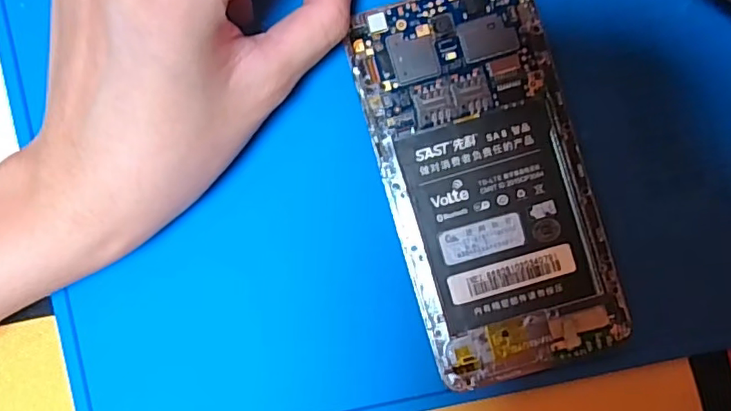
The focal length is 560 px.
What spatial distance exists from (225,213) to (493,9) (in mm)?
123

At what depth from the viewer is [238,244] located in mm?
213

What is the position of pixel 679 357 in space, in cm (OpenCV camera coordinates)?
(11.6, 5.6, 20.2)

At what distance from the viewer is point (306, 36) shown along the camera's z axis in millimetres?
181

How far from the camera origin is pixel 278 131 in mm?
209

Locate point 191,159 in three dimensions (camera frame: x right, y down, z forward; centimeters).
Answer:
(-5.4, -1.4, 17.6)

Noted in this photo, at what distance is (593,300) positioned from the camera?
19.7 cm

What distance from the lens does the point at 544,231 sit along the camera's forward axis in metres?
0.200

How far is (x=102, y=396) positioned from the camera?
212mm

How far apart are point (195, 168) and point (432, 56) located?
3.58 inches

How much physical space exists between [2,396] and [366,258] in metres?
0.149

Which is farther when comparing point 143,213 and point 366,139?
point 366,139

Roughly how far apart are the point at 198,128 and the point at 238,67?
0.074 feet

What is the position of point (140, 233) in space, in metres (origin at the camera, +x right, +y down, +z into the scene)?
(-0.074, 0.009, 0.185)

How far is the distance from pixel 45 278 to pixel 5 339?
0.059 m

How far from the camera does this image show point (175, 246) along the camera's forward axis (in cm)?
21.2

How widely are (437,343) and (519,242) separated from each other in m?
0.047

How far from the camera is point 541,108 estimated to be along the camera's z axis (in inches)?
7.84

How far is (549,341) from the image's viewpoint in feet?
0.649

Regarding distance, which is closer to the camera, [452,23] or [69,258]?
[69,258]

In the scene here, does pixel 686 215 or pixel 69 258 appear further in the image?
pixel 686 215
